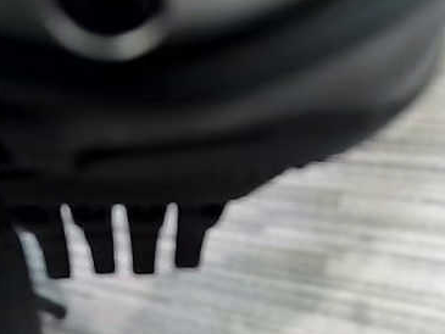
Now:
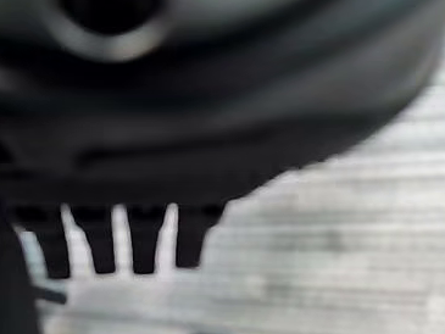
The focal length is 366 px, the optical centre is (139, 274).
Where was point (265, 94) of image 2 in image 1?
on the gripper
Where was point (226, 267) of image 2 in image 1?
[239, 315]
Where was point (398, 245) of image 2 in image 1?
[427, 331]
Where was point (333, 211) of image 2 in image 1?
[364, 280]
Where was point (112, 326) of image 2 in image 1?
out of view
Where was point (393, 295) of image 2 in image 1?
out of view
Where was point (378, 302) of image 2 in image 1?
out of view
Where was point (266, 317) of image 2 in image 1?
out of view
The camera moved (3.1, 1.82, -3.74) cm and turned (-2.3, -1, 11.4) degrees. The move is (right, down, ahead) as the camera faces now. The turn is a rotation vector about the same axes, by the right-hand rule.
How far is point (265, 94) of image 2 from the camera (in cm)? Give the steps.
Match in image 1: it moves with the camera, so can't triangulate
Depth: about 5.1 cm
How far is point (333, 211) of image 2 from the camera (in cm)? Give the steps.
Match in image 1: (364, 280)
Lens distortion: small
Without the rotation = (364, 280) rotated by (2.3, 1, -11.4) degrees = (369, 220)
Shift in x = 369 - 333 = 36 px
Pixels from centre = 369 - 139 = 230 px
Depth = (focal length * move right - pixels from centre * move ahead) / shift = (366 * 3.1 - 230 * (-3.74)) / 36 = (1134.6 - (-860.2)) / 36 = 1994.8 / 36 = 55.4 cm
